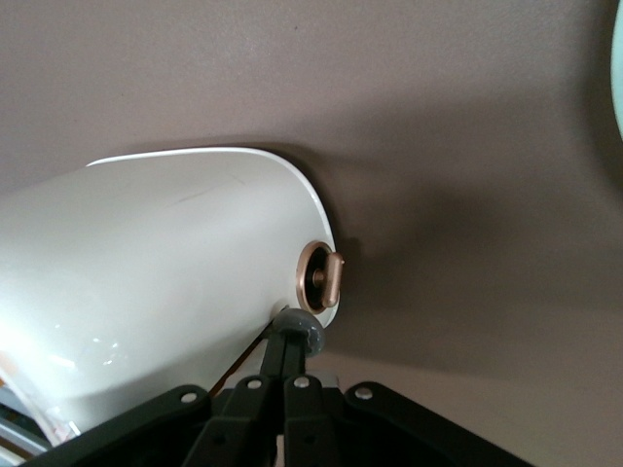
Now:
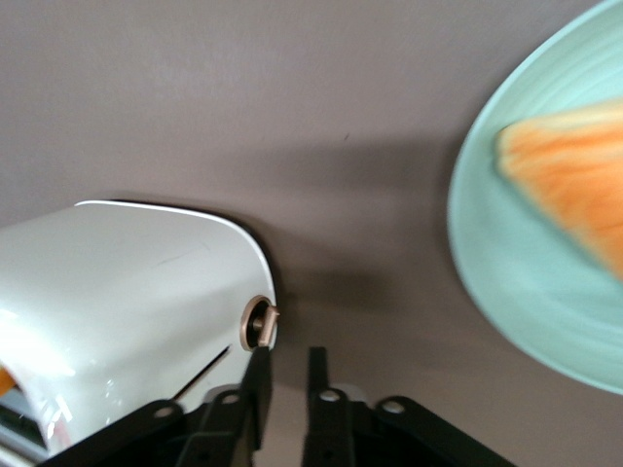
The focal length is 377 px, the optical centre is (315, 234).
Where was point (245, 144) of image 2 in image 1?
[275, 42]
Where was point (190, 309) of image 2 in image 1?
[225, 258]
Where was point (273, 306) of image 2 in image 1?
[334, 254]
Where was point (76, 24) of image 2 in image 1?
out of view
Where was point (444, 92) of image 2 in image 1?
out of view
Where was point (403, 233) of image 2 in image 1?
[513, 126]
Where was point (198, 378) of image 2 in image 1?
[247, 352]
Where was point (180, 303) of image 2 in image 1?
[211, 249]
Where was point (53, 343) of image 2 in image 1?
[27, 312]
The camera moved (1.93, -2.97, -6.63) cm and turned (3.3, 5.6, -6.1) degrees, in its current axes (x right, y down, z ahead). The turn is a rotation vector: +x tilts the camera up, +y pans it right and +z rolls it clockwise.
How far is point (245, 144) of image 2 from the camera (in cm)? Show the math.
Match in image 1: (275, 42)
Lens distortion: small
Corrected for the turn = (275, 42) rotated by (-3.3, -5.6, 6.1) degrees = (258, 61)
Parallax in y = 61 − 144 = -83 px
Pixels from centre = 61 − 234 = -173 px
Depth = (focal length × move down − pixels from centre × move ahead) / parallax = (377 × (-2.97) − (-173) × (-6.63)) / (-83) = (-1119.69 − 1146.99) / (-83) = -2266.68 / (-83) = 27.3 cm
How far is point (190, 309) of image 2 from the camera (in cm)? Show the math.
Match in image 1: (225, 258)
Lens distortion: small
Corrected for the turn = (225, 258) rotated by (-3.3, -5.6, 6.1) degrees = (181, 269)
Parallax in y = 269 − 309 = -40 px
Pixels from centre = 269 − 234 = 35 px
Depth = (focal length × move down − pixels from centre × move ahead) / parallax = (377 × (-2.97) − 35 × (-6.63)) / (-40) = (-1119.69 − (-232.05)) / (-40) = -887.64 / (-40) = 22.2 cm
